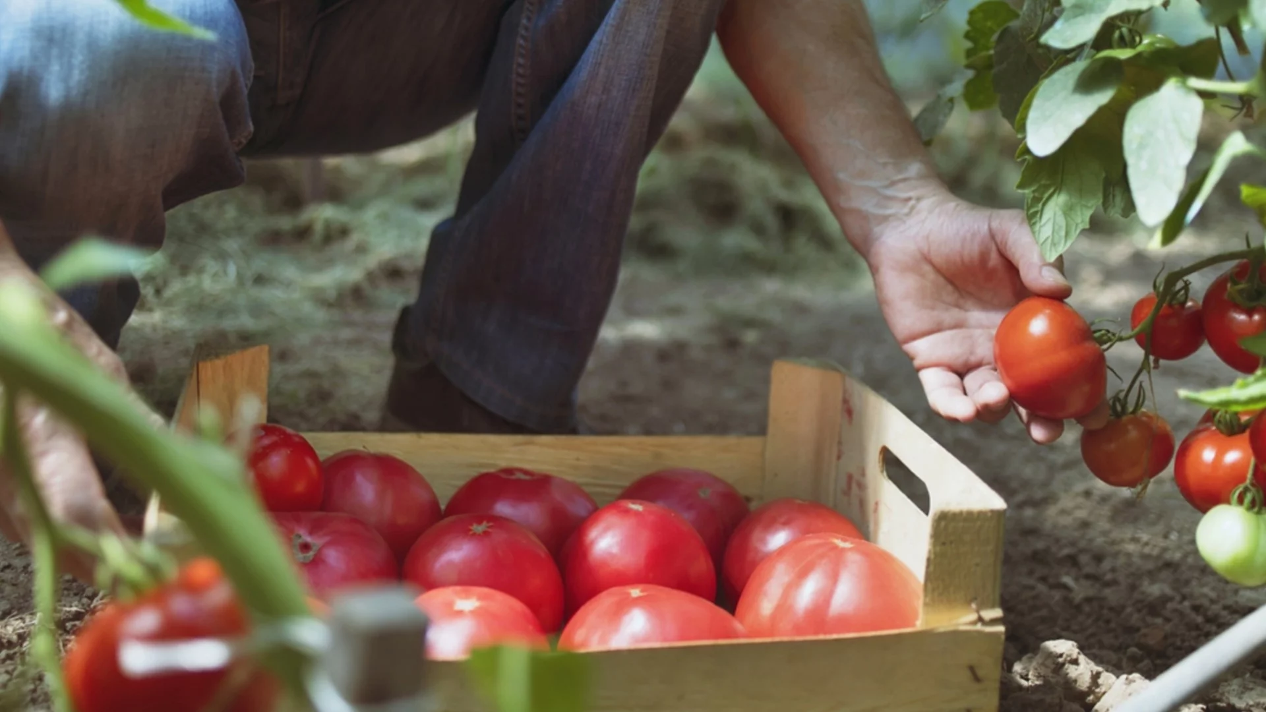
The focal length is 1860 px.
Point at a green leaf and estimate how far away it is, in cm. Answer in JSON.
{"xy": [1161, 148], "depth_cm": 90.8}
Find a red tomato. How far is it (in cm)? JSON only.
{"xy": [829, 591], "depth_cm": 100.9}
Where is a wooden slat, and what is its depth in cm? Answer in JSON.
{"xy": [786, 677], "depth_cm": 93.9}
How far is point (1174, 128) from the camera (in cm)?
90.8
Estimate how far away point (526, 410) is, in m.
1.400
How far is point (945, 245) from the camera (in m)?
1.199
